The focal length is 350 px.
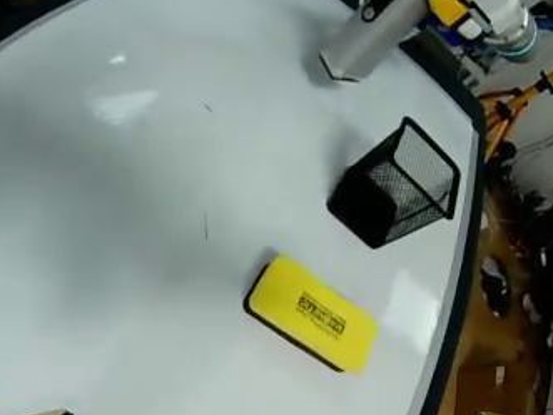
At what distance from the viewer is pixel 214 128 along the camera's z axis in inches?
12.87

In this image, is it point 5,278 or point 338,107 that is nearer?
point 5,278

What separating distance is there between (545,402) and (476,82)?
200.5 centimetres

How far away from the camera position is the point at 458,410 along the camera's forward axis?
1.235 metres

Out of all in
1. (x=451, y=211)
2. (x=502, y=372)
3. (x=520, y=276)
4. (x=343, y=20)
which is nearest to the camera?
(x=451, y=211)

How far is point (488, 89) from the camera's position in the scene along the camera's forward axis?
1.908 metres

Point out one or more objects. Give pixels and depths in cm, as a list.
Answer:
- board (32, 245): 21.3 cm

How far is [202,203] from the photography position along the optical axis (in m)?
0.288

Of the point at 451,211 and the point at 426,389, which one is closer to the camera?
the point at 451,211

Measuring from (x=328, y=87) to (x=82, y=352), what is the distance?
39.3 cm

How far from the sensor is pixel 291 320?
0.252 metres

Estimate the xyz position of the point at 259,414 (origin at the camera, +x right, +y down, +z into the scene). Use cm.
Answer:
(-1.3, 15.3, 23.1)

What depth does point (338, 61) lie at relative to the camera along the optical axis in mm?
356

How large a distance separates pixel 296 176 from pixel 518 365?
7.019ft

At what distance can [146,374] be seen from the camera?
8.33 inches

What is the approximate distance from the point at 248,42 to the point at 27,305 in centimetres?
36.9

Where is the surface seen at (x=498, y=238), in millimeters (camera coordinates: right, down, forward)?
(1446, 145, 1967)

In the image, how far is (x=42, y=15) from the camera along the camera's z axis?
30.0 cm
